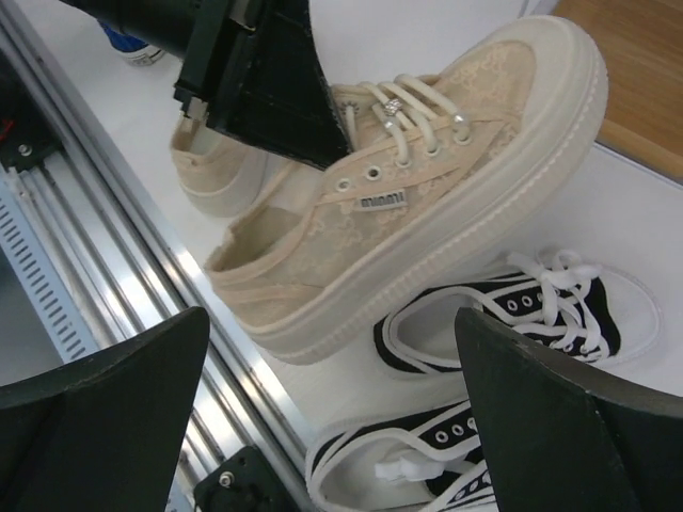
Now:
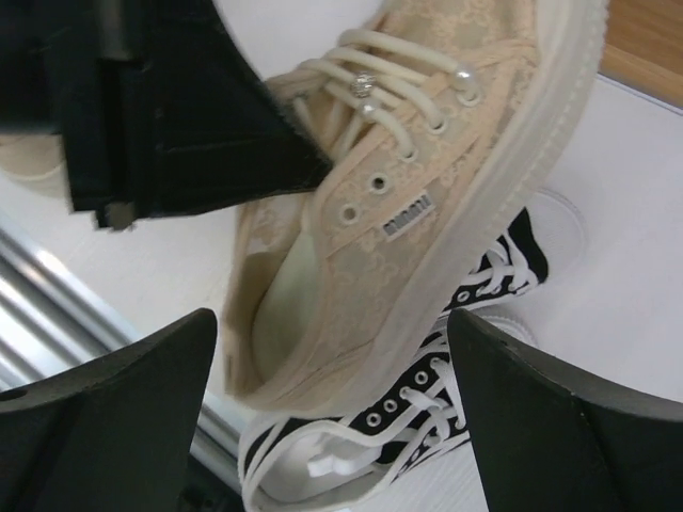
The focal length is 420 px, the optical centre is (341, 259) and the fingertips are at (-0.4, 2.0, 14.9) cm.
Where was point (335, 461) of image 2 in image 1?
[402, 464]
